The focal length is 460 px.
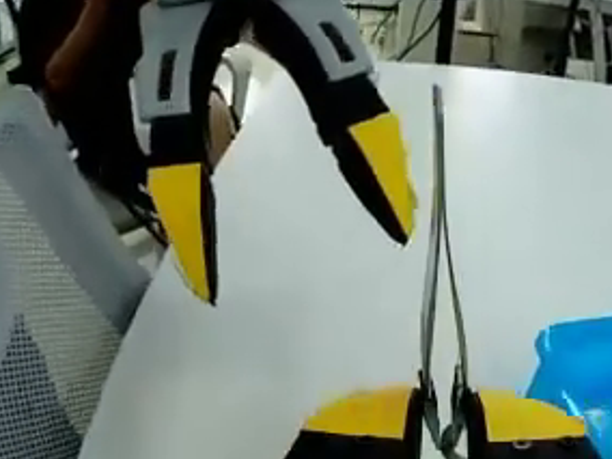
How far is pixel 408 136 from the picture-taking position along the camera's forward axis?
46.0cm

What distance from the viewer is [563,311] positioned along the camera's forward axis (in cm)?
26.4

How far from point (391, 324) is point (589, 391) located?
0.414ft

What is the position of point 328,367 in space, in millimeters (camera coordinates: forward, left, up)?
(254, -10, -79)

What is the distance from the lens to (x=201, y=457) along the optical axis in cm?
21.3

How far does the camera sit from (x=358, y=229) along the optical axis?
1.141 ft

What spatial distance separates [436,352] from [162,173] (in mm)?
182

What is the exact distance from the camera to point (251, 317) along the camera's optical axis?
28.6 cm

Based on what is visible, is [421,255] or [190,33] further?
[421,255]

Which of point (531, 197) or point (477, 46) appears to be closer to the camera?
point (531, 197)

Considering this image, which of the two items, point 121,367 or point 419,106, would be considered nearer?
point 121,367

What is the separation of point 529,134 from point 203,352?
411 millimetres

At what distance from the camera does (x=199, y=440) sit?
0.221 metres

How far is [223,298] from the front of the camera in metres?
0.300

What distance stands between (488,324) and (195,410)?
184 millimetres

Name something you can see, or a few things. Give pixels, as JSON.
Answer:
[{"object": "tweezers", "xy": [440, 283]}]

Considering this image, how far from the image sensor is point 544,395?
7.43 inches

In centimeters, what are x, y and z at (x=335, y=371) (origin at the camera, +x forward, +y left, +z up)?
(25.1, -1.3, -8.0)
